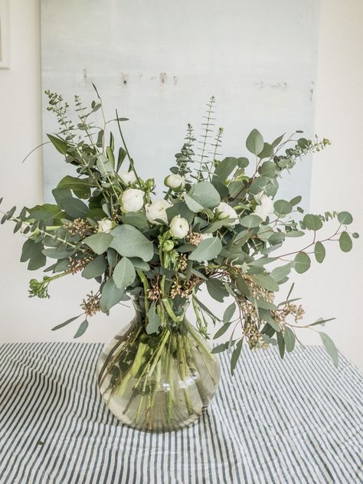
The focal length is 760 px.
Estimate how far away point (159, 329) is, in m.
1.20
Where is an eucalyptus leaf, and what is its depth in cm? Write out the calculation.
Pixel: (132, 243)
Edge pixels: (111, 231), (152, 255)
Size in the image = sqrt((152 - 111)^2 + (255 - 231)^2) = 48 px
Physical size ≈ 6.8 cm
Distance = focal length * physical size / size in the image = 760 * 6.8 / 48 = 107.7 cm
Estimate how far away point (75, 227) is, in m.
1.10
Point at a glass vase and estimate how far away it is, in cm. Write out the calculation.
Pixel: (158, 373)
Edge pixels: (106, 403), (206, 344)
Size in the image = sqrt((206 - 106)^2 + (403 - 344)^2) = 116 px
Physical size ≈ 18.5 cm
Distance = focal length * physical size / size in the image = 760 * 18.5 / 116 = 121.2 cm
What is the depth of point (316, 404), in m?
1.36
